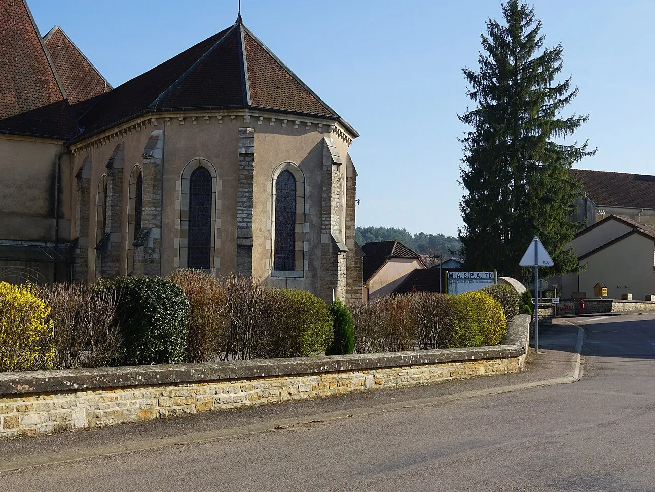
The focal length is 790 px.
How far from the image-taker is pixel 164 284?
36.9 ft

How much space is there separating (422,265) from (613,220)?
1448 centimetres

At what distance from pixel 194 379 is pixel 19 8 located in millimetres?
27879

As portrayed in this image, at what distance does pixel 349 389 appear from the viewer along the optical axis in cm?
1279

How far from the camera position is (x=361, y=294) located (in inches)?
964

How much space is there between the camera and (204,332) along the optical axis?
39.1 feet

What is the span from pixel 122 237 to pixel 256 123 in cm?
604

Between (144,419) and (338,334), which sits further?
(338,334)

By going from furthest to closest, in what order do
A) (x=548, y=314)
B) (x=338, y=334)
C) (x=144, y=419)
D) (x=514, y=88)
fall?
(x=514, y=88) → (x=548, y=314) → (x=338, y=334) → (x=144, y=419)

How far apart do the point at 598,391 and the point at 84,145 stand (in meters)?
21.7

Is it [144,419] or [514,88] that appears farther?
[514,88]

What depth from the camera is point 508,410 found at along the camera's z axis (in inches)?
467

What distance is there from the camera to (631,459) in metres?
8.38

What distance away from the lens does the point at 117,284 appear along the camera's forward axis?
1116 cm

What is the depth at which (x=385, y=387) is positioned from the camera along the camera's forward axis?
1349 cm

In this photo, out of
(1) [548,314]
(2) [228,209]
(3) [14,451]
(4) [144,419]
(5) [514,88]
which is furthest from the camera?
(5) [514,88]

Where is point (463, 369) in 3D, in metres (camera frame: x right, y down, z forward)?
(2.64, 2.41, 15.51)

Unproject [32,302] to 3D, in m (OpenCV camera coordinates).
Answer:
(-3.65, 0.70, 9.73)

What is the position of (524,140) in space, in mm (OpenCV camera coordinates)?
(10327, -5511, 41649)

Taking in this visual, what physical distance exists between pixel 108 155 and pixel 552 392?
1919 centimetres

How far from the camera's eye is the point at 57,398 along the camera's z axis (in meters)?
9.08

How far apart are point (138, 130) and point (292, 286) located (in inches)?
291

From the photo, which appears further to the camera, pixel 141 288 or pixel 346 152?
pixel 346 152
